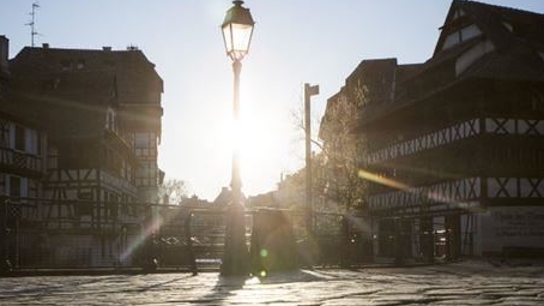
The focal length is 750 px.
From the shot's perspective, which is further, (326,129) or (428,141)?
(326,129)

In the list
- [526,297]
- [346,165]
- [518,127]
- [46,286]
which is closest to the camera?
[526,297]

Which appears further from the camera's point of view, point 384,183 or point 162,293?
point 384,183

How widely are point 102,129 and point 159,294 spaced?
3182 cm

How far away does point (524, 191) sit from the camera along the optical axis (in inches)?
1160

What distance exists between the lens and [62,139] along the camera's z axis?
125ft

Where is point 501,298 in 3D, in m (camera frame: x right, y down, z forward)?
(2.04, 1.29, 6.69)

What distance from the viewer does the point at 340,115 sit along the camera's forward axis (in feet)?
135

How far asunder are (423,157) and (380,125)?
211 inches

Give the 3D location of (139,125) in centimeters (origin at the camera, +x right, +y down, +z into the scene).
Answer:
(-1005, -208, 5707)

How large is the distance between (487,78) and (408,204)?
747 centimetres

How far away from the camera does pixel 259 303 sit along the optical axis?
6.61 meters

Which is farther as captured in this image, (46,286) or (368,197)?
(368,197)

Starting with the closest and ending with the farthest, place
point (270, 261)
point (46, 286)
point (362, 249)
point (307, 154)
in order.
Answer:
point (46, 286), point (270, 261), point (362, 249), point (307, 154)

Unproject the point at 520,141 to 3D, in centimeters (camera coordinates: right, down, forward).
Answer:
(982, -46, 2990)

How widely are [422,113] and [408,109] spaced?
719 millimetres

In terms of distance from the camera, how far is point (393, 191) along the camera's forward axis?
3636cm

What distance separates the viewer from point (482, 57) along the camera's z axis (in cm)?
3217

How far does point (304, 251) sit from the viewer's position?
16.7 metres

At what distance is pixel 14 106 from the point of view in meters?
35.7

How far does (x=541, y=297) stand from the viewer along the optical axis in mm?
6780

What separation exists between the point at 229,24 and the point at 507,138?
2082 cm

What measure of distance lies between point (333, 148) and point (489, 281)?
2888 centimetres
